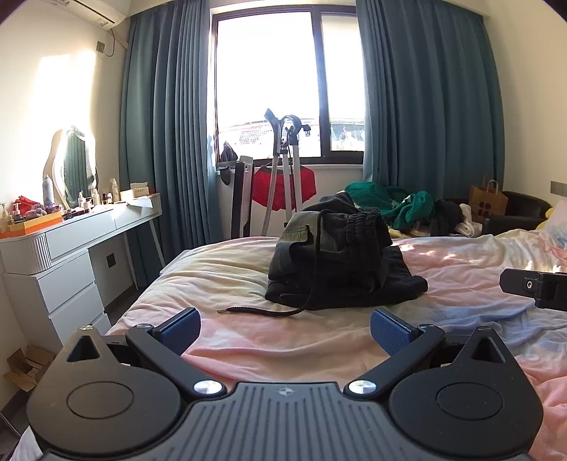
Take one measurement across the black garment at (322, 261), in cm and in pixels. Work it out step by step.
Real size: about 21.1 cm
Edges: (316, 203), (328, 307)
Size in the image = sqrt((328 - 316)^2 + (307 - 203)^2) = 105 px
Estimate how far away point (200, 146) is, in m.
1.725
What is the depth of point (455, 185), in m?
1.736
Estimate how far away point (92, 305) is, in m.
1.018
